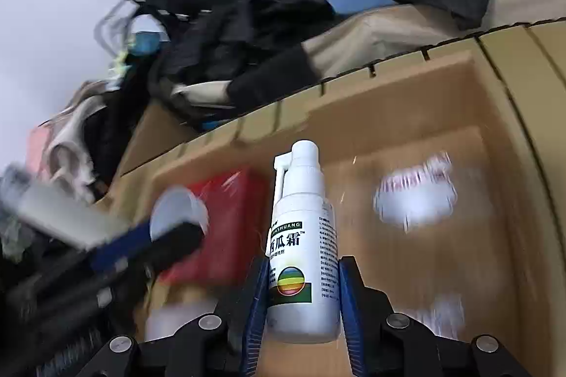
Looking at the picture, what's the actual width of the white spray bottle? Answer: For the white spray bottle, the width is 2.6 centimeters.
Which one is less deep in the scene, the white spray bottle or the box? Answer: From the camera's viewpoint, the closer of the white spray bottle and the box is the white spray bottle.
